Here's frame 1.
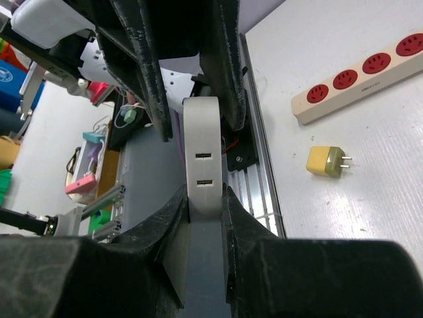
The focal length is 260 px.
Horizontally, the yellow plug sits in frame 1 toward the right.
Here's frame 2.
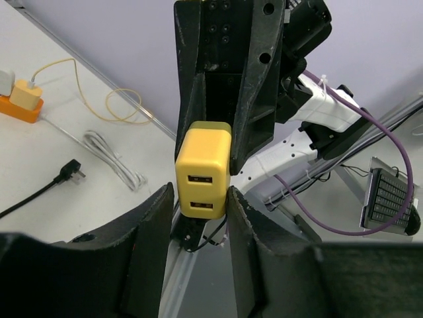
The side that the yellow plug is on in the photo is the left.
